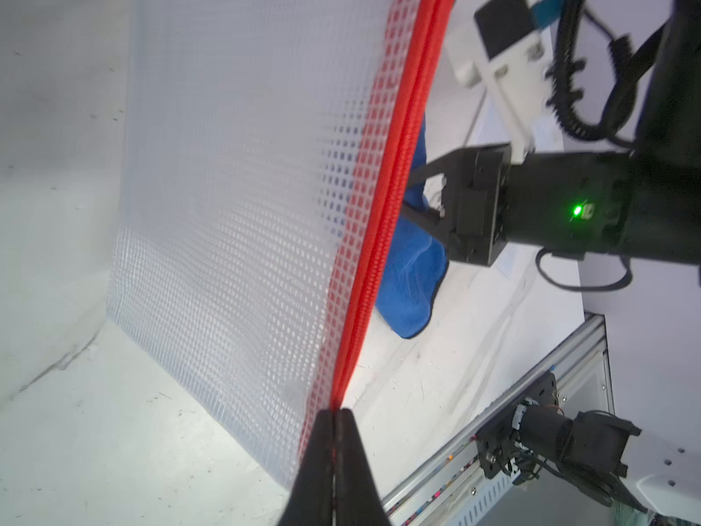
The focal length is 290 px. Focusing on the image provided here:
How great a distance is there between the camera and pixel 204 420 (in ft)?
0.818

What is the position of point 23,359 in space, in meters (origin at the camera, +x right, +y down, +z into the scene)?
(-0.221, 0.061, 0.191)

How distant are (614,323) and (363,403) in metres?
0.600

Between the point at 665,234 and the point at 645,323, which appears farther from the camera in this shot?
the point at 645,323

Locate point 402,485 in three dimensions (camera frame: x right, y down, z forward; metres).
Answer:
(0.064, 0.256, 0.368)

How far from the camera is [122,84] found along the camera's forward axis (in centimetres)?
21.2

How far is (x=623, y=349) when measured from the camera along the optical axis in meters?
0.636

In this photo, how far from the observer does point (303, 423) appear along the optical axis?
0.101 meters

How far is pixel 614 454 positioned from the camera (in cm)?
38.8

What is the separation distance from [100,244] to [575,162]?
31.8 cm

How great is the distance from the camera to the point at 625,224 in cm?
16.2

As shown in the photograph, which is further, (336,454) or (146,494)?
(146,494)

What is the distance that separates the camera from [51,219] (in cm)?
19.5

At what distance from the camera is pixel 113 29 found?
209 mm

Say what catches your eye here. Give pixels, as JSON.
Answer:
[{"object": "blue cloth", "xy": [412, 281]}]

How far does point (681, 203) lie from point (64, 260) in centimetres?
36.7

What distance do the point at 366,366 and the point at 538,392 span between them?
355 mm

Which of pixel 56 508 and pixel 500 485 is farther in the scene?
pixel 500 485
